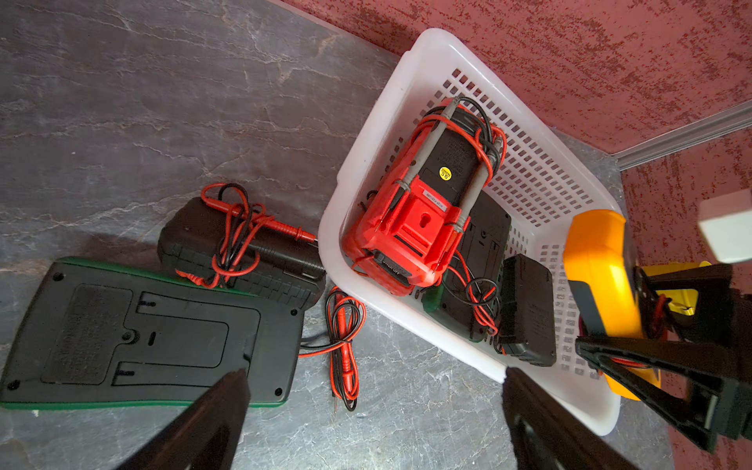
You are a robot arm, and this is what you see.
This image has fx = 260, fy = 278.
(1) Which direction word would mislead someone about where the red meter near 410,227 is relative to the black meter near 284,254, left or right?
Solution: left
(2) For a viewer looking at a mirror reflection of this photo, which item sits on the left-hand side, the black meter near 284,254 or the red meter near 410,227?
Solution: the red meter
